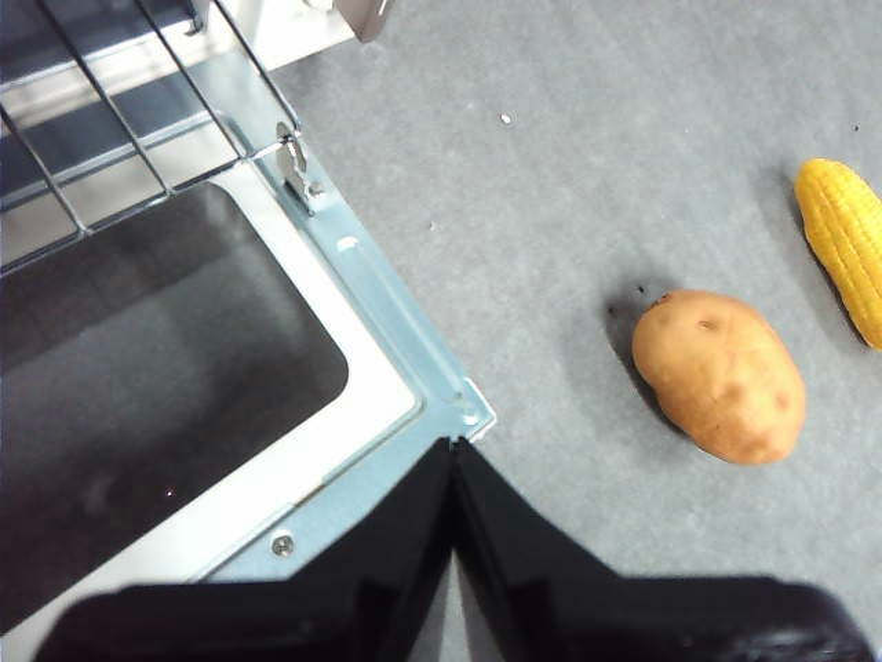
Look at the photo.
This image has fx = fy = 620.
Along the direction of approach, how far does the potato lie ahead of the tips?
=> 15.4 cm.
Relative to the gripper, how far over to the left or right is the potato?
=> 12.1 cm to the right.
